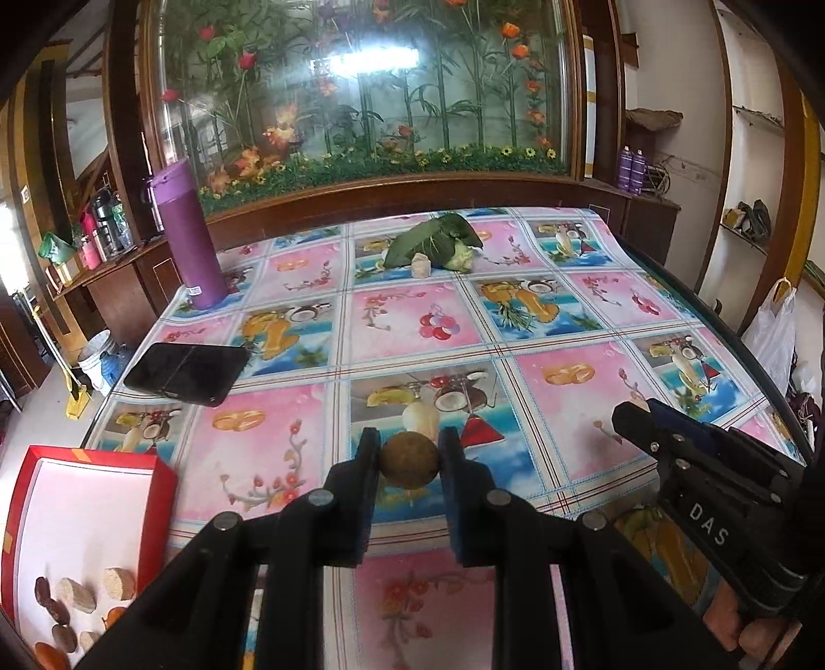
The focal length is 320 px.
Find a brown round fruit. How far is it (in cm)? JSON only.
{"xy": [408, 459], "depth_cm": 10.5}
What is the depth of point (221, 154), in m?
0.946
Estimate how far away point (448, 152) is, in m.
1.086
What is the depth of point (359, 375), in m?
0.271
